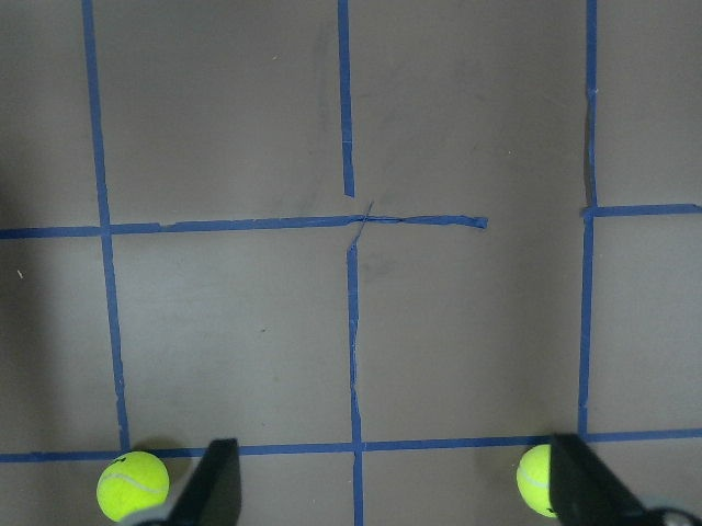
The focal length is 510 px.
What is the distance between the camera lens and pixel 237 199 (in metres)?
0.508

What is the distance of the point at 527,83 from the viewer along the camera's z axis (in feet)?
1.628

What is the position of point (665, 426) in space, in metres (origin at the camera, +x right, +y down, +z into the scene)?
(0.334, 0.176, 0.544)

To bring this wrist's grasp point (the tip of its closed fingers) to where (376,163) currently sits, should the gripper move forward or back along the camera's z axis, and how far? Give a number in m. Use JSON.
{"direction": "forward", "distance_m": 0.345}

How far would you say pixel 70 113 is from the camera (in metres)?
0.494

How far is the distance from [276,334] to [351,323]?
78 mm

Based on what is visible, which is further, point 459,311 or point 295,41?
point 459,311

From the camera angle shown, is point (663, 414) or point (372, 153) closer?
point (372, 153)

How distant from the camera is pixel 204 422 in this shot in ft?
1.768

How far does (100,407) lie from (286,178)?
1.020 ft

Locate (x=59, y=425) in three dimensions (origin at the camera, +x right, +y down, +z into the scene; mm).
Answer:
(-311, 173, 539)

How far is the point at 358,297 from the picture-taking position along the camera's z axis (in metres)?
0.523

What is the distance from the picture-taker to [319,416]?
0.539 m

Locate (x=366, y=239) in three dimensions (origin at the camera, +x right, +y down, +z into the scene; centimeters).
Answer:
(1.4, -2.4, 51.5)

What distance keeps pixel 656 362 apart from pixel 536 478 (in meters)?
0.177

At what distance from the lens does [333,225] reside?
513 millimetres

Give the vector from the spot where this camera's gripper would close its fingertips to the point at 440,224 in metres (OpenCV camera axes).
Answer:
(0.076, -0.097, 0.353)

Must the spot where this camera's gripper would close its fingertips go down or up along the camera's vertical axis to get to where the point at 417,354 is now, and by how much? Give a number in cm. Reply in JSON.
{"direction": "down", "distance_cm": 3.8}

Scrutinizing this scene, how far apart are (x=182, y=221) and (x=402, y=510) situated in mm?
384

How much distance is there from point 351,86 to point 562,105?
0.679 feet

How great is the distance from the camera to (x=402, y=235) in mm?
515

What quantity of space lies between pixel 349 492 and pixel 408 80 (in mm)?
433

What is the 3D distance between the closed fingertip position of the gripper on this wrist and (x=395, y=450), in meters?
0.412

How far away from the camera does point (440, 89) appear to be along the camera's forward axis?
1.628 ft

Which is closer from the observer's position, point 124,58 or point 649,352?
point 124,58
